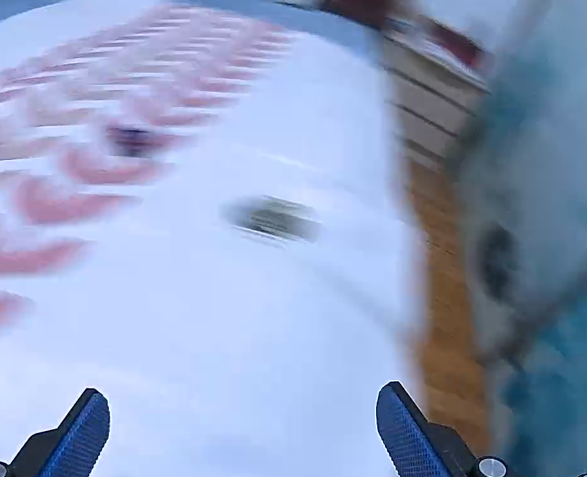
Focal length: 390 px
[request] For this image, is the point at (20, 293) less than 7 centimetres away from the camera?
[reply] no
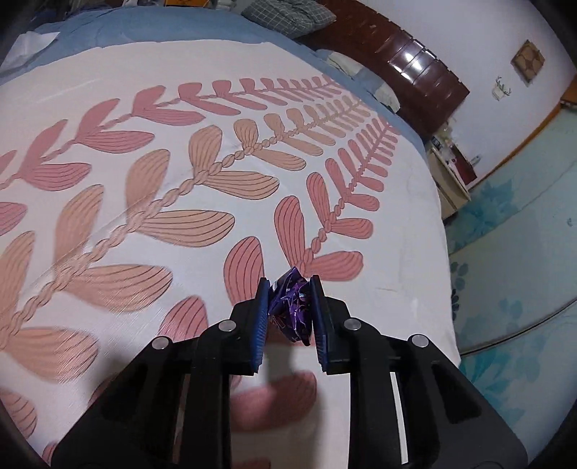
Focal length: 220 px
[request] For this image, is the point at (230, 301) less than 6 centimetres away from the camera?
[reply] no
